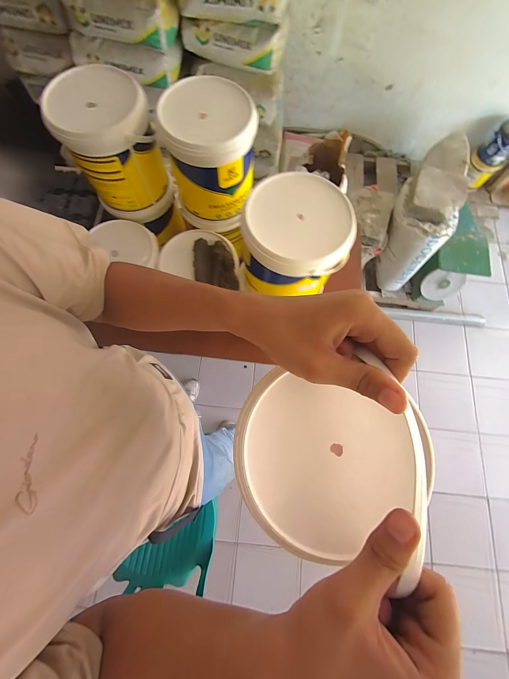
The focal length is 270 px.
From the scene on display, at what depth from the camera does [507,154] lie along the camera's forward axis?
157.4 centimetres

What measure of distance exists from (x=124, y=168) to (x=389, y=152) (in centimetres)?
186.7

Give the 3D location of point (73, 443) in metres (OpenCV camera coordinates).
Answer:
(-0.158, 0.091, 0.234)

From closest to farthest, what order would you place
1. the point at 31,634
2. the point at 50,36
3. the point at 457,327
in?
the point at 31,634 < the point at 50,36 < the point at 457,327

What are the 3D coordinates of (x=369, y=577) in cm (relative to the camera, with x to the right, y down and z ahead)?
(6.6, 13.7, 15.4)

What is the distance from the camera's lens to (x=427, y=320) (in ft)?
5.03

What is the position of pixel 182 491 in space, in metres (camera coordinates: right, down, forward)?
(-0.131, 0.277, 0.488)

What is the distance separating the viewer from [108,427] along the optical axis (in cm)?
27.2

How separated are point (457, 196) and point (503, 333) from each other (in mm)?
914

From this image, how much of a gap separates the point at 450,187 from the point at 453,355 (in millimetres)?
872

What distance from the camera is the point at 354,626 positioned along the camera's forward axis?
0.486 ft

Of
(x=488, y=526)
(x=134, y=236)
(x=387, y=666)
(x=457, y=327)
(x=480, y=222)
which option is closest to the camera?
(x=387, y=666)

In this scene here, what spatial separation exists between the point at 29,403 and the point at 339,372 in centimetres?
23.0

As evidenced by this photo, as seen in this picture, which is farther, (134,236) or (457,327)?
(457,327)

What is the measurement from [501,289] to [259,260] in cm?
190.7

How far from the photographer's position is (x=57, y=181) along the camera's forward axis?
2.386 feet

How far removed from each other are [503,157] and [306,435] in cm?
226.4

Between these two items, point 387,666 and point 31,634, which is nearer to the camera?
point 387,666

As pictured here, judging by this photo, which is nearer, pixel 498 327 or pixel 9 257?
pixel 9 257

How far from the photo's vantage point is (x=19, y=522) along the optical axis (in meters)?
0.18

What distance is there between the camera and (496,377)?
1465 mm

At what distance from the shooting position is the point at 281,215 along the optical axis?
1.436ft

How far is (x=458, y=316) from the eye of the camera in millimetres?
1521
